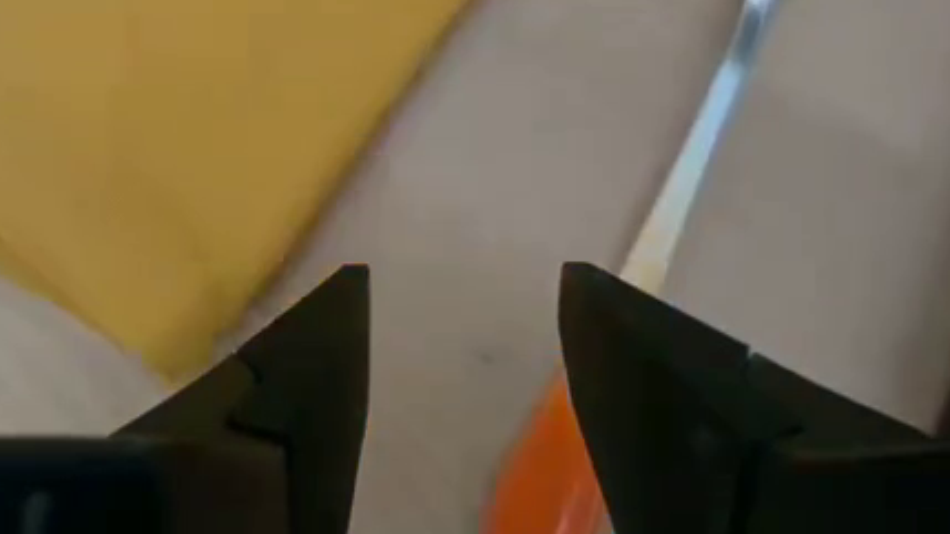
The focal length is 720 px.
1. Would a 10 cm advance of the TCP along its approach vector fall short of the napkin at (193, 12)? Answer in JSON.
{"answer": false}
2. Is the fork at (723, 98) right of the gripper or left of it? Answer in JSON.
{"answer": "right"}
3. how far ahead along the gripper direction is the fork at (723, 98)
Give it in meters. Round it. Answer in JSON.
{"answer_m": 0.06}
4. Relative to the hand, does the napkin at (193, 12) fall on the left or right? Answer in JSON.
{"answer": "left"}
